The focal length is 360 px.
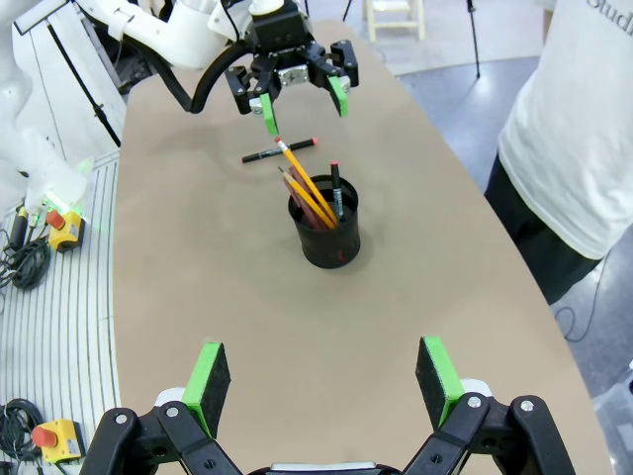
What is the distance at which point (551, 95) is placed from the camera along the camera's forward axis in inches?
17.49

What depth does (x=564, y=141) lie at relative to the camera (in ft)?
1.485

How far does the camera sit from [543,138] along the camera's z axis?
0.497 m

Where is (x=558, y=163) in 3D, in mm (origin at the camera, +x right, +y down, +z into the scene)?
(397, -135, 487)

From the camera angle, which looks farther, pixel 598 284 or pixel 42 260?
pixel 598 284

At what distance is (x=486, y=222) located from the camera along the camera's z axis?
1.598 ft

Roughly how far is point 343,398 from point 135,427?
33.5cm

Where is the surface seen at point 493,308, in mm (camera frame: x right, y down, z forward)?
(228, 81, 424)

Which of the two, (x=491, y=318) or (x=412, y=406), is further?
(x=491, y=318)

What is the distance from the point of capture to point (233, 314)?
468 mm

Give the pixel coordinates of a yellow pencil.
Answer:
[301,170]

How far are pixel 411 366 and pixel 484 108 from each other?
206.1 cm

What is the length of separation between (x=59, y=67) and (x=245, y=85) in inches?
67.15

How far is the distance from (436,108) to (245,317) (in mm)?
1962

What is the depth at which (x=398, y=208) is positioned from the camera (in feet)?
1.700

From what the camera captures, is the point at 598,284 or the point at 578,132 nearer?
the point at 578,132

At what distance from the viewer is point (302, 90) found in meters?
0.693

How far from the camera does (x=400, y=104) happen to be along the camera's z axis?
2.088ft
